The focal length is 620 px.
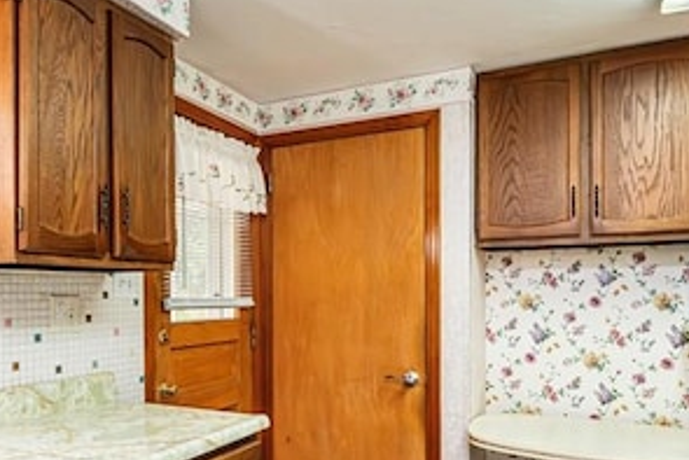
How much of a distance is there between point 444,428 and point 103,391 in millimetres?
1526

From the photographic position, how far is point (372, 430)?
290 centimetres

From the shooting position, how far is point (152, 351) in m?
2.33

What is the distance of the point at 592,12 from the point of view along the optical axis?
2461 millimetres

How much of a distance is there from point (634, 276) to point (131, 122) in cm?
224

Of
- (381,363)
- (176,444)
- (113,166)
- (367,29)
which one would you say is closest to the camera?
(176,444)

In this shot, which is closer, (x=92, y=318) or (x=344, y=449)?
(x=92, y=318)

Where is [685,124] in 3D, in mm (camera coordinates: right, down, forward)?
(1238, -358, 2674)

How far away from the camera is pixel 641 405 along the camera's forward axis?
2873 millimetres

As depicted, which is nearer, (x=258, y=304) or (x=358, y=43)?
(x=358, y=43)

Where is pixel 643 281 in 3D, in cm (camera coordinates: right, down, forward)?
(126, 25, 294)

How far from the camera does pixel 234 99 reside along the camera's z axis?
3034 millimetres

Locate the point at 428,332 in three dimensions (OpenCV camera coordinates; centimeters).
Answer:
(36, 48, 286)

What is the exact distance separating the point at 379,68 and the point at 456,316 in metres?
1.13

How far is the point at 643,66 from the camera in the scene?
275cm

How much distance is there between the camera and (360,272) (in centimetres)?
301

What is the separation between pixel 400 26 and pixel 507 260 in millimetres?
1260

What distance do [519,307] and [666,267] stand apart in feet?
1.96

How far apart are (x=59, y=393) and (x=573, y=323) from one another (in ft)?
7.44

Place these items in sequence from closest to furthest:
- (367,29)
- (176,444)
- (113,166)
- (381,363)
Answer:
(176,444)
(113,166)
(367,29)
(381,363)

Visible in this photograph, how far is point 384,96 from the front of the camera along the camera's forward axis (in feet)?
10.1

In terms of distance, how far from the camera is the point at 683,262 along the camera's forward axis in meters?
2.91
